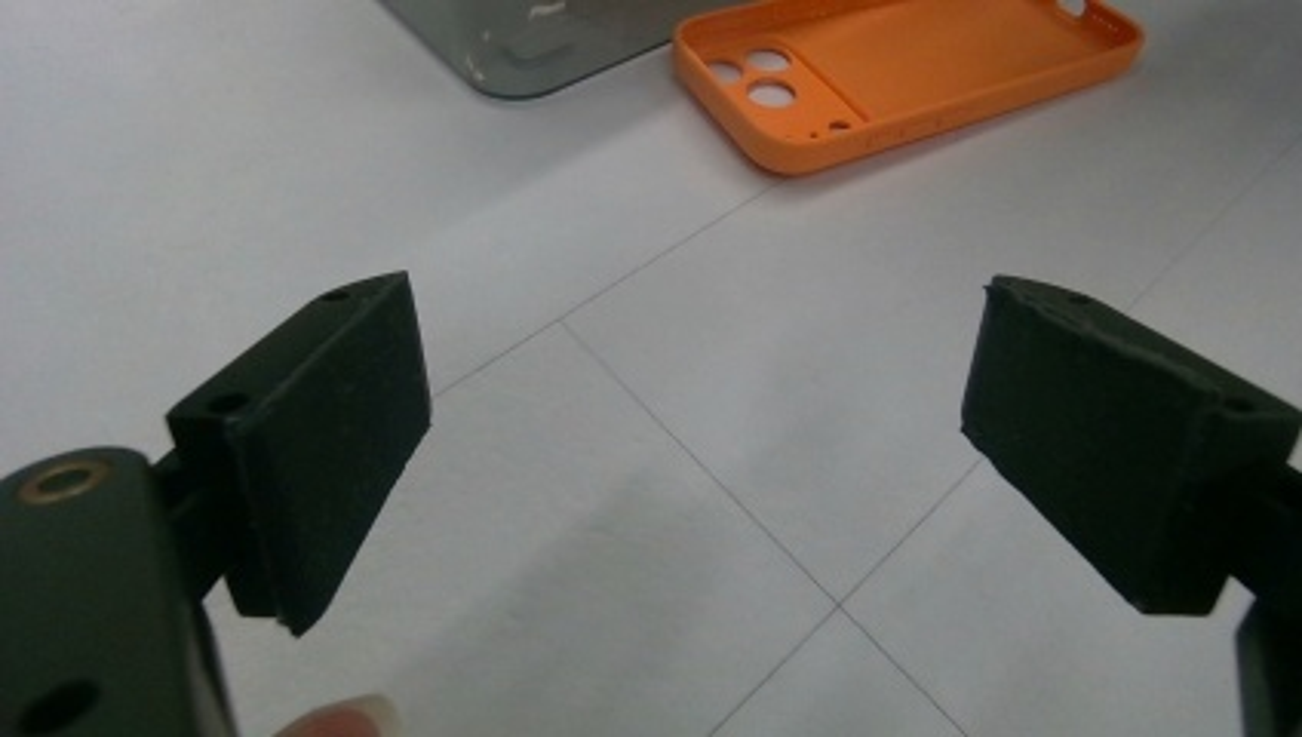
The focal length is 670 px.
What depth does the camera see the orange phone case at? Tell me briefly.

Around 9in.

